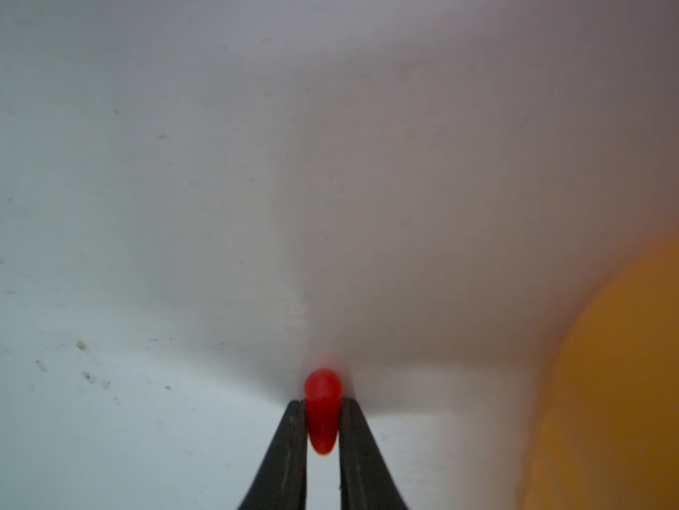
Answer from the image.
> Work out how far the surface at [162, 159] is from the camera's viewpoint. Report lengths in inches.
~2.7 in
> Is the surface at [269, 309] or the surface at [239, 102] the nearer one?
the surface at [239, 102]
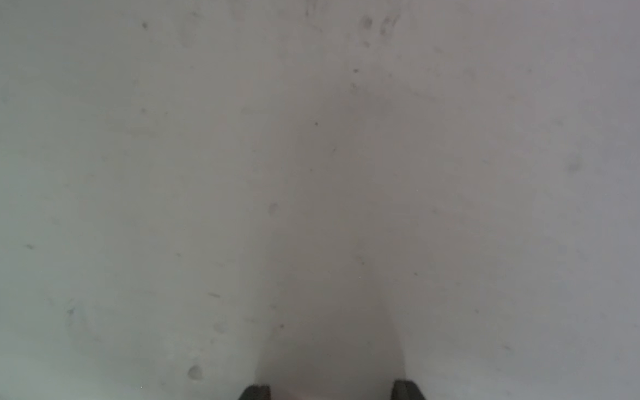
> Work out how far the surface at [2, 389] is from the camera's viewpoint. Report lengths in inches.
~3.9 in
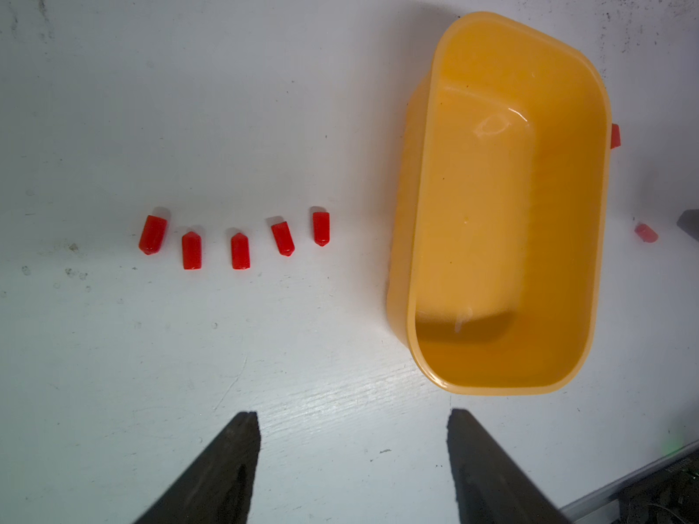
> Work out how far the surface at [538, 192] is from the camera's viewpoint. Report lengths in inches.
~10.9 in
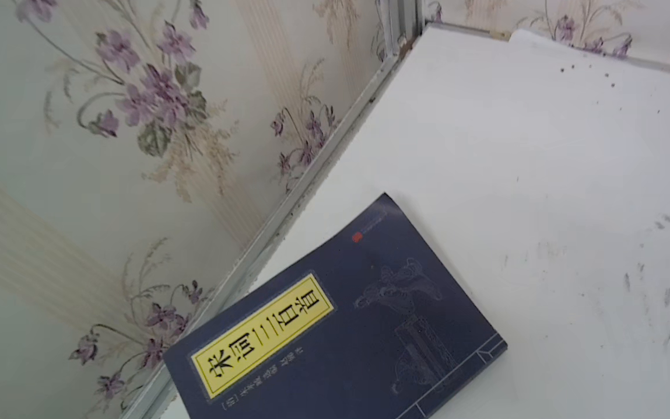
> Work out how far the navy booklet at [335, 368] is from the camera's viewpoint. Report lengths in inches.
~9.6 in
